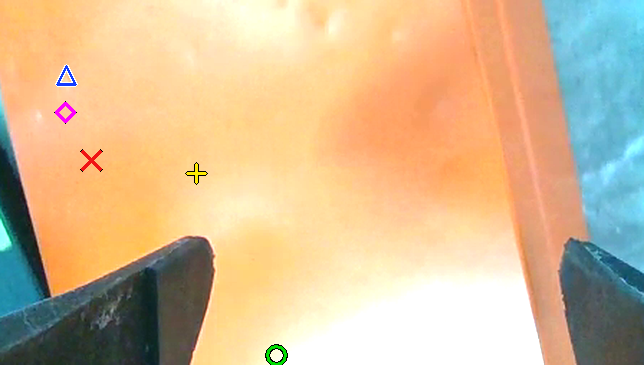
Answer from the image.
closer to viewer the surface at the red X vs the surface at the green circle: The surface at the green circle.
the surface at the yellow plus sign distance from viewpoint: 21.0 cm.
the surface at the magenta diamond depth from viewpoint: 24.0 cm.
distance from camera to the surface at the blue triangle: 23.7 cm.
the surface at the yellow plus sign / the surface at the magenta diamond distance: 6.4 cm.
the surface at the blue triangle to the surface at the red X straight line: 3.2 cm.
